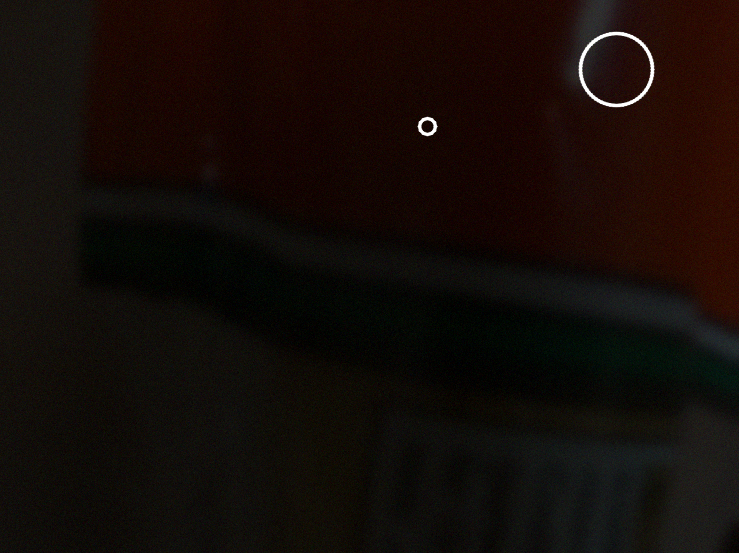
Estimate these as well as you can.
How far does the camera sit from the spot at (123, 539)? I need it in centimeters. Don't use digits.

thirty-one centimetres

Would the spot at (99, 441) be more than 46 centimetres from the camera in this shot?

nope

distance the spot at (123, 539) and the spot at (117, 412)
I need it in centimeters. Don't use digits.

four centimetres

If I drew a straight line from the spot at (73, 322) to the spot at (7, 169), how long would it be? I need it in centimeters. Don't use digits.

six centimetres

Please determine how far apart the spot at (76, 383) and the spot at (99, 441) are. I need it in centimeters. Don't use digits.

two centimetres

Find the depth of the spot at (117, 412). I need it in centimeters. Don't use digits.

thirty-one centimetres

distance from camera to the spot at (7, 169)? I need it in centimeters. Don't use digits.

thirty-three centimetres

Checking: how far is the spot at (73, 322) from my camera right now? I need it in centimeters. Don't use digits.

thirty-two centimetres

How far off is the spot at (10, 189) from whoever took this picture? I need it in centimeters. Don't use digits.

thirty-three centimetres

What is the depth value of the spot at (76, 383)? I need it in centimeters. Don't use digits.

thirty-two centimetres

